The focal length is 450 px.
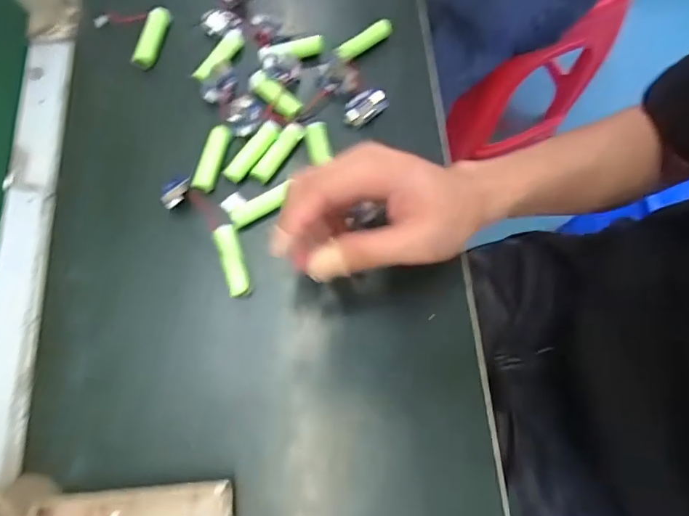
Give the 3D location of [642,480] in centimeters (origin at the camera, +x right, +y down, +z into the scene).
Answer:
(24.2, 18.2, 39.2)

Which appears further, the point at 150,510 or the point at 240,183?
the point at 240,183

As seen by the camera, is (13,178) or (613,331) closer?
(13,178)

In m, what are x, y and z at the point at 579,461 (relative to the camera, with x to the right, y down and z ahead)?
(0.204, 0.178, 0.416)

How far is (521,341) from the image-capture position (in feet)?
1.53

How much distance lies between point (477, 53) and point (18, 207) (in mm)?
610

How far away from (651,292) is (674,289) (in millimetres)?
16

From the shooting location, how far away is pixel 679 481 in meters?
0.38

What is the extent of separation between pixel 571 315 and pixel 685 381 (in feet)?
0.32

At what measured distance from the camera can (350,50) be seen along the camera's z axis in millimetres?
365

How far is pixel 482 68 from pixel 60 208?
60.3 centimetres

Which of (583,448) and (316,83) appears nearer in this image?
(316,83)

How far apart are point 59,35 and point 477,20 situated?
0.52 metres

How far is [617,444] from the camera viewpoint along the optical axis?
0.41 meters

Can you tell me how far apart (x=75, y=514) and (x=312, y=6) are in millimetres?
440

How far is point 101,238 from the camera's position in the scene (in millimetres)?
347

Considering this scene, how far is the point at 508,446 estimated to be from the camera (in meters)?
0.44

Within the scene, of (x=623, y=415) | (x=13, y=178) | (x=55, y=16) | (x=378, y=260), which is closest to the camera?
(x=378, y=260)

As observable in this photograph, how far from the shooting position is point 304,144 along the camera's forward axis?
35.3cm

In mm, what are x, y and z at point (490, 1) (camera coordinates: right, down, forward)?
(198, -353, 623)

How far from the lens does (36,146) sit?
1.129ft

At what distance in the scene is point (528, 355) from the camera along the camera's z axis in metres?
0.46

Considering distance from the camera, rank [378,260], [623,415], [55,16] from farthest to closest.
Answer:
[623,415], [55,16], [378,260]
